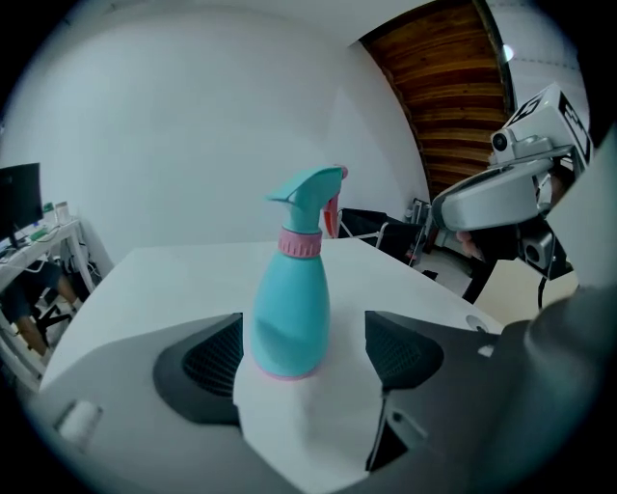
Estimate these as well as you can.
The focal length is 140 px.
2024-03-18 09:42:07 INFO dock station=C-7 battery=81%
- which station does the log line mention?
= the log gives the station as C-7.
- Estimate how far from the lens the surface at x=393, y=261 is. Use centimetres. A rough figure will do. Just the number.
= 44
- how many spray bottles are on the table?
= there's just one.
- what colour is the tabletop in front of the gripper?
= plain white
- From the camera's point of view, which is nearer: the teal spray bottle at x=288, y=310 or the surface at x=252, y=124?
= teal spray bottle at x=288, y=310
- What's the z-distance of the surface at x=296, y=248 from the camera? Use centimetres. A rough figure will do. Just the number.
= 9
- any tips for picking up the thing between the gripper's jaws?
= grip the body gently, avoid the trigger
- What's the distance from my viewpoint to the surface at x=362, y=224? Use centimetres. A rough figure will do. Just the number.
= 112
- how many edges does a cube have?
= twelve edges
